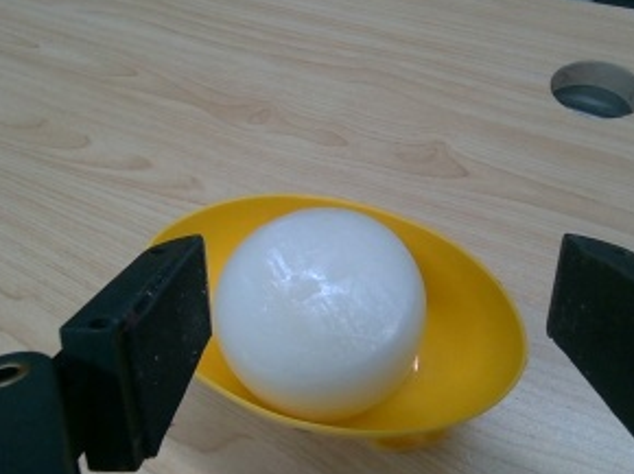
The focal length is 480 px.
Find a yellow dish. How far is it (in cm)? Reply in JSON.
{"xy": [468, 368], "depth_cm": 14.9}
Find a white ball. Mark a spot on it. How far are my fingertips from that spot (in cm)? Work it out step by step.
Where the fingertips would meet: pixel (377, 274), depth ≈ 11.2 cm
White ball: pixel (320, 293), depth ≈ 13.6 cm
Forward = object depth - fingertip depth = 13.6 - 11.2 = 2.4 cm
Right of the fingertips ≈ -1.5 cm
Down from the fingertips ≈ 0.7 cm
Distance = √(forward² + right² + down²) = √(2.4² + (-1.5)² + 0.7²) = 2.9 cm
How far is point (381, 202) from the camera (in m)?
0.238
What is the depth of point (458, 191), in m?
0.237
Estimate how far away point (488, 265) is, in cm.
21.2
